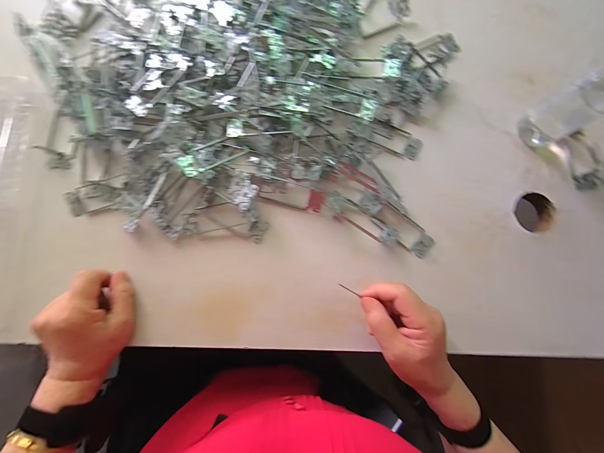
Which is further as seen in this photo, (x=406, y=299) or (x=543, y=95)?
(x=543, y=95)

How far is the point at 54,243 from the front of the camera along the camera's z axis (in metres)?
0.353

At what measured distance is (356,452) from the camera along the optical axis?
0.694 ft

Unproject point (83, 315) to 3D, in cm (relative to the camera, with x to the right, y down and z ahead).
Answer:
(-24.1, 9.8, 28.7)

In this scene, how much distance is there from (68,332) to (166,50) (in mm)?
365

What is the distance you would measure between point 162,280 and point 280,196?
19.6cm

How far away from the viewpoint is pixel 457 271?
35.3cm

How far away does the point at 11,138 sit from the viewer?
35.9 centimetres

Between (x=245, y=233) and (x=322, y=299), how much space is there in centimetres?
13.7

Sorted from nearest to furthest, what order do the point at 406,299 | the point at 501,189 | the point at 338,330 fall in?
1. the point at 406,299
2. the point at 338,330
3. the point at 501,189

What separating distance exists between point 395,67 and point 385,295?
319 millimetres

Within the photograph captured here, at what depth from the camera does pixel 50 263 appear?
0.347 metres

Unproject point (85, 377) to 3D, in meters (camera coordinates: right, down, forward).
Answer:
(-0.241, 0.169, 0.290)

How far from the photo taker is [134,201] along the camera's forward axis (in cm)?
33.9

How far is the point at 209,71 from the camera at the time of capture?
358 mm

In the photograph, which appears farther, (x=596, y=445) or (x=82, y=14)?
(x=596, y=445)

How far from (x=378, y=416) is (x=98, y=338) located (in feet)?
1.230

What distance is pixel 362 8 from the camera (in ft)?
1.348

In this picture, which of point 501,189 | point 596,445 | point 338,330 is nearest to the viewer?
point 338,330

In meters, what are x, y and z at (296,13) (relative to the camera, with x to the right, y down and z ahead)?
(-0.008, -0.302, 0.368)

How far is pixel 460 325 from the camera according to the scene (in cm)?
34.5

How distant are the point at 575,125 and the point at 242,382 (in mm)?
591
